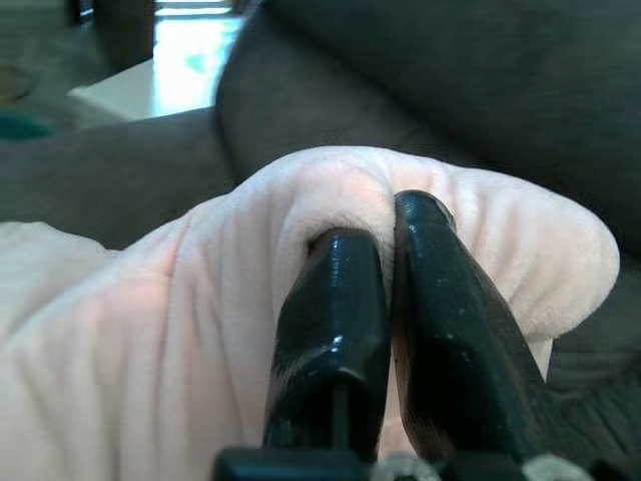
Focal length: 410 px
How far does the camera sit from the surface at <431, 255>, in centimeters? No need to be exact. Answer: 7
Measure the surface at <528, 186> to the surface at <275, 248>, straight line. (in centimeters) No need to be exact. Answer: 8
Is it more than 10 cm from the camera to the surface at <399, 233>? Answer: no
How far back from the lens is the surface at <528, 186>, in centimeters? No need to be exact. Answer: 12
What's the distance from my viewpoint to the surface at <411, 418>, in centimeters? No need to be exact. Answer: 7
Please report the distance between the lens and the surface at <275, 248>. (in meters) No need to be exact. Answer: 0.08
